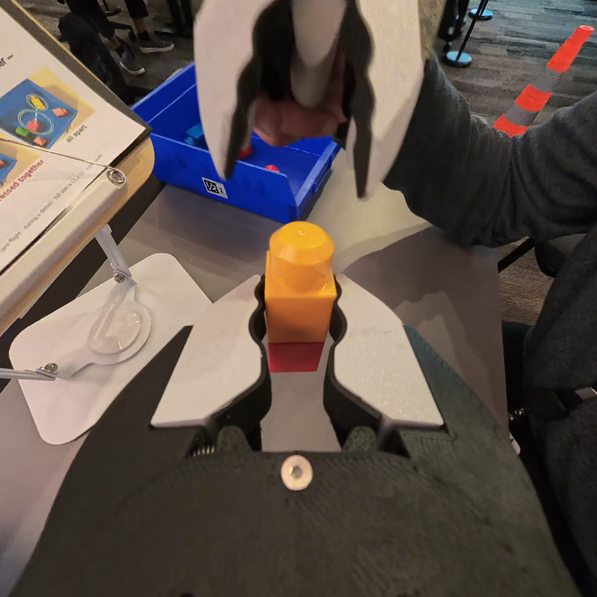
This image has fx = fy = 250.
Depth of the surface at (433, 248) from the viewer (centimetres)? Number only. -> 39.4
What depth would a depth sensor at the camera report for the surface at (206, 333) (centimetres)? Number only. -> 8.8
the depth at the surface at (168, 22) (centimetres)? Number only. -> 250.4
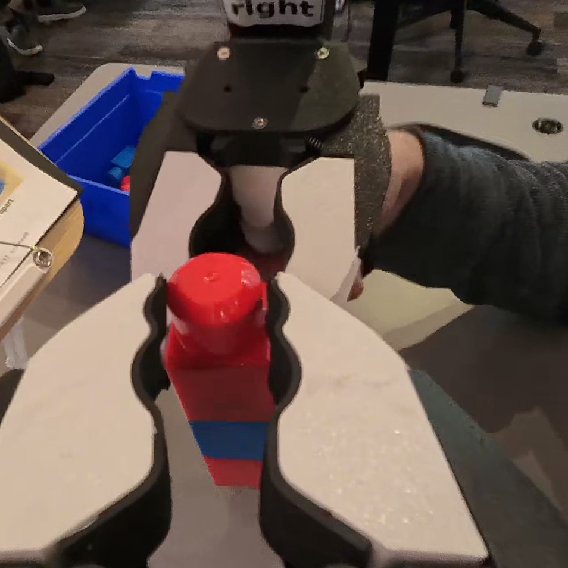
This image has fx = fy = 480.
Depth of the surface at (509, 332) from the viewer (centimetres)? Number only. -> 47.4
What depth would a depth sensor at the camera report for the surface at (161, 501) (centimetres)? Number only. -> 6.8
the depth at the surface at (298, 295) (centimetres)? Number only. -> 11.7
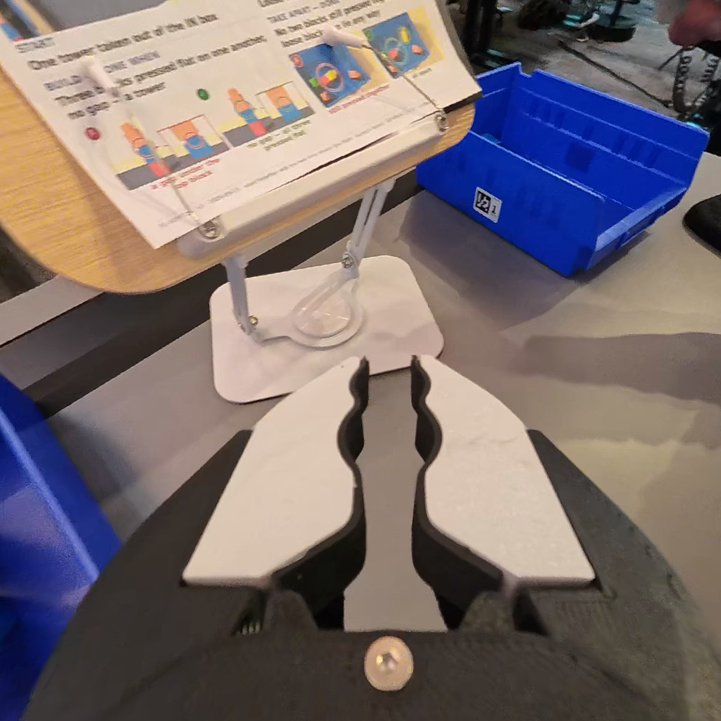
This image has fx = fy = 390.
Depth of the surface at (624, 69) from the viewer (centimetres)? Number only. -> 281.8
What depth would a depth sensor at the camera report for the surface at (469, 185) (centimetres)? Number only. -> 49.6
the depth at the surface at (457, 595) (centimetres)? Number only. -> 6.6
